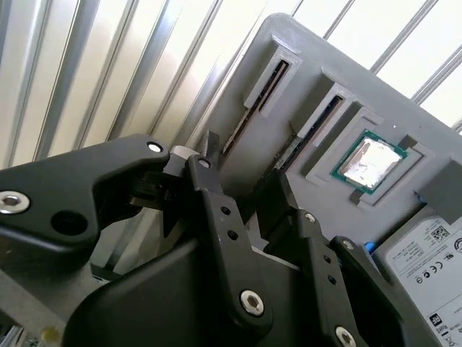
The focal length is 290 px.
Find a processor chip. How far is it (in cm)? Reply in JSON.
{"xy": [372, 158], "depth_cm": 18.4}
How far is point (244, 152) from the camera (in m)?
0.194
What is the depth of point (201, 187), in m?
0.102
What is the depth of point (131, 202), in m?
0.100
